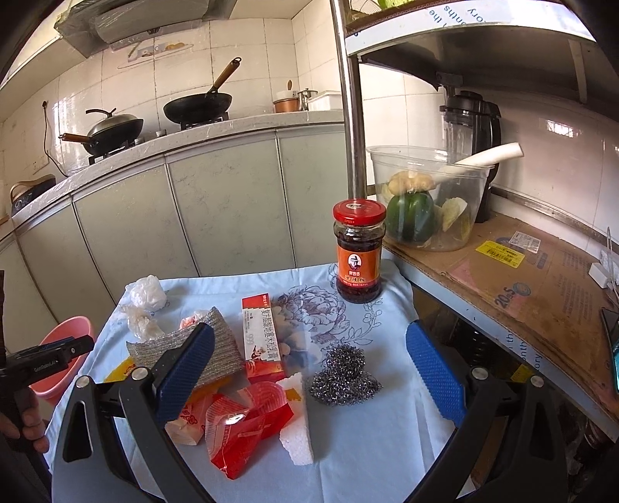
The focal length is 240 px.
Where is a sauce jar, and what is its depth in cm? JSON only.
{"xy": [360, 252], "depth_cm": 29.0}
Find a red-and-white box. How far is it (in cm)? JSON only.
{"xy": [261, 341], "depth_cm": 26.3}
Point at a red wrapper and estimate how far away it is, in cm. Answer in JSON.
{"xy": [248, 430], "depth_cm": 15.6}
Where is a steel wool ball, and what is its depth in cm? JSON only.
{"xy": [344, 375], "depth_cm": 21.0}
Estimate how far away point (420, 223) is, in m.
0.36
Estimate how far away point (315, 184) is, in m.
0.92
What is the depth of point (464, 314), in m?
0.29
